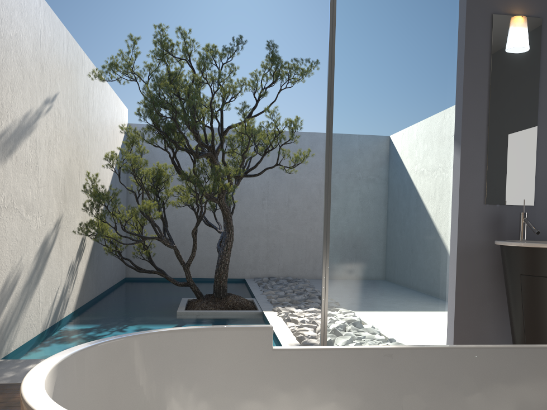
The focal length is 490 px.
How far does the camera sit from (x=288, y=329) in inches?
190

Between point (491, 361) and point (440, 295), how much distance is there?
5.89ft

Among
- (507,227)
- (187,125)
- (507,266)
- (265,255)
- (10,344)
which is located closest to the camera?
(507,266)

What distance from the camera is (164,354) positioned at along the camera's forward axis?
4.89 ft

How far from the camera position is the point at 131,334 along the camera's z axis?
144 cm

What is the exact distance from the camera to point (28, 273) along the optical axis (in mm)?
4155

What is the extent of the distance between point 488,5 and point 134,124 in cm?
678

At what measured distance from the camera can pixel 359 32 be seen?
341 cm

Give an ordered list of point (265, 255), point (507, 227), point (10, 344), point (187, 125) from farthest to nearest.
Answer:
point (265, 255) → point (187, 125) → point (10, 344) → point (507, 227)

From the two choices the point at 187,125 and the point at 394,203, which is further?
the point at 187,125

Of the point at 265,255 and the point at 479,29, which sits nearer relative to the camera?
the point at 479,29

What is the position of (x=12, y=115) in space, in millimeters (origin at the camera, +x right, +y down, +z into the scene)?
(-1992, -677, 3845)

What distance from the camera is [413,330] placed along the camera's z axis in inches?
133

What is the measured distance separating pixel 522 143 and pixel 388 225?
107 cm

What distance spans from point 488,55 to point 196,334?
2.87 metres

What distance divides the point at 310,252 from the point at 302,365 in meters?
7.70

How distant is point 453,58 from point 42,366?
3.26 meters

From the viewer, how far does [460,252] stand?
3325mm

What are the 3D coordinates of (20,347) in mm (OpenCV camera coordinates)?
(-2060, 1159, 3971)

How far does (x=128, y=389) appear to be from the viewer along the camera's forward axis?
1399mm

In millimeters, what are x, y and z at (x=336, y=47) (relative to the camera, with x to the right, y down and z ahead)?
(418, -1050, 3382)

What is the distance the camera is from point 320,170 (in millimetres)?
9335
